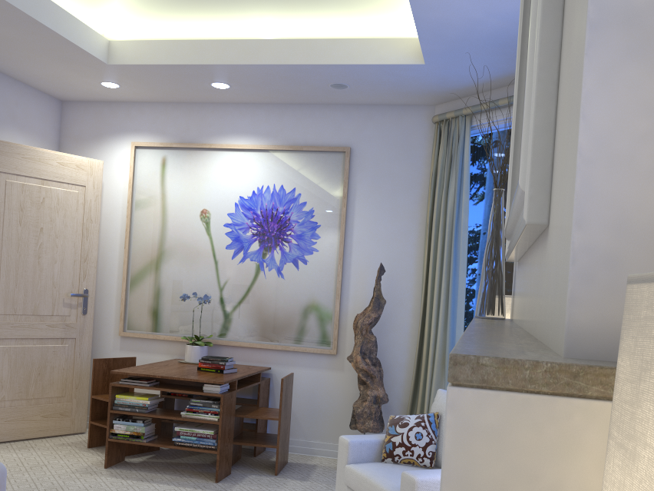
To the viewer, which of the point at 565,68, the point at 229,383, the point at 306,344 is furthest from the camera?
the point at 306,344

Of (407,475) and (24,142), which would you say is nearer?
(407,475)

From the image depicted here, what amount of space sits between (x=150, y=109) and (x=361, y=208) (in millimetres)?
1800

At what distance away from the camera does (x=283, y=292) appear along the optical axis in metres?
4.88

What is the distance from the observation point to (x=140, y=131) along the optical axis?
5.25 m

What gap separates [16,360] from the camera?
465cm

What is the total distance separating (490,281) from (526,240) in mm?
696

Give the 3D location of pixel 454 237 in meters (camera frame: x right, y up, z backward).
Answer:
(0.82, 0.05, -4.35)

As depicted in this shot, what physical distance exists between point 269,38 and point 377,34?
676 millimetres

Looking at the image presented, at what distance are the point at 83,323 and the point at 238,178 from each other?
1554mm

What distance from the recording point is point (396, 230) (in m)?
4.74

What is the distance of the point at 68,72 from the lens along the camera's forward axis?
4.65 metres

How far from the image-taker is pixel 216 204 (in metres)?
5.05

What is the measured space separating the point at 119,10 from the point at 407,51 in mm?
1821

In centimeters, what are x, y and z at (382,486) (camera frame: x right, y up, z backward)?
(24, -105, -290)

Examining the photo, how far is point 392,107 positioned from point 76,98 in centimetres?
241

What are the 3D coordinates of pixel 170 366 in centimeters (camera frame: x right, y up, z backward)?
(-104, -81, -453)

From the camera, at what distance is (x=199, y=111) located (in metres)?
5.15

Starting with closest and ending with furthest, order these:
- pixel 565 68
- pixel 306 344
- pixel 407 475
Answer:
pixel 565 68
pixel 407 475
pixel 306 344

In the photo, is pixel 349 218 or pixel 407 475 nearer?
pixel 407 475

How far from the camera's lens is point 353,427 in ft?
14.6

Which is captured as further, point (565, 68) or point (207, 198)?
point (207, 198)

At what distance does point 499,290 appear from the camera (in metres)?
1.77
